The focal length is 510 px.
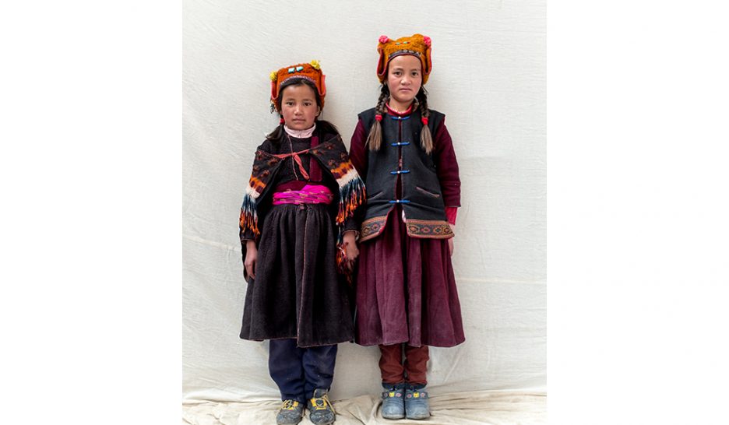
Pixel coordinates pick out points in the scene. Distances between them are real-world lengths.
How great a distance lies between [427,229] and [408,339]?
0.51m

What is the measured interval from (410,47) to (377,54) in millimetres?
273

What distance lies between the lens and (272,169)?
2395 millimetres

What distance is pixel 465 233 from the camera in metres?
2.64

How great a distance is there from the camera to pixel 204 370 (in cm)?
258

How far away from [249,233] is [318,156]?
0.49m

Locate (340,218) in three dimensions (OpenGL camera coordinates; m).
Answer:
(-0.11, -0.03, -2.35)

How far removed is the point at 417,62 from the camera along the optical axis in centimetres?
238

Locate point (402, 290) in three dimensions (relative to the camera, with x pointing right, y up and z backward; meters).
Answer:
(0.17, -0.36, -2.30)

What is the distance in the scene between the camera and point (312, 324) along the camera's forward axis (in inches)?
90.6

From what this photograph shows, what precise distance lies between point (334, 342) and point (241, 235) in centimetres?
66

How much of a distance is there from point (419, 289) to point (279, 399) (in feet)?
3.12

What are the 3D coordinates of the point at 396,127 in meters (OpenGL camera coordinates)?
(0.15, 0.41, -2.43)

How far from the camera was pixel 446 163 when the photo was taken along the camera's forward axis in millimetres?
2479

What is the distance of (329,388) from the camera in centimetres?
249

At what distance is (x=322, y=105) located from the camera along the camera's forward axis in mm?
2498

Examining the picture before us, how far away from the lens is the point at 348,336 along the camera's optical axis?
234 cm

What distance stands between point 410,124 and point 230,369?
1.53 meters
